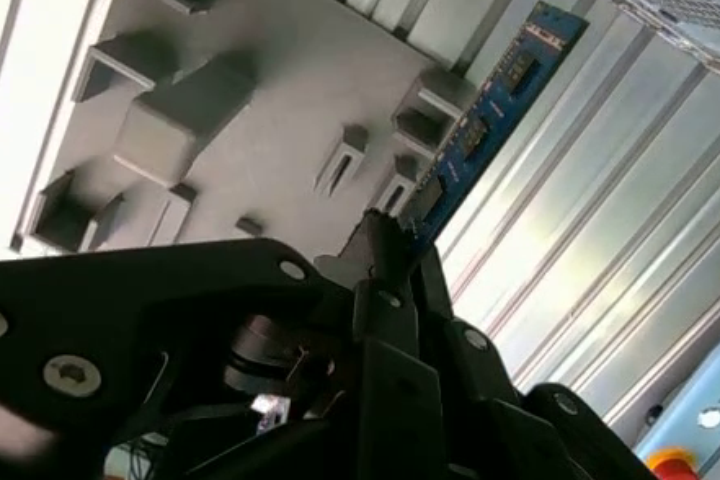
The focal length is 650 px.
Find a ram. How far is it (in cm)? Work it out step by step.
Pixel: (488, 116)
Edges: (410, 234), (565, 11)
Size in pixels = √((565 − 410)² + (234 − 11)²) = 272 px
Physical size ≈ 5.9 cm
Depth = focal length × physical size ÷ size in pixels = 650 × 5.9 ÷ 272 = 14.1 cm
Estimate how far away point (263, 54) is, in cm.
36.6
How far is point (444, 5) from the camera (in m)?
0.354
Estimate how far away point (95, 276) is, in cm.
9.2
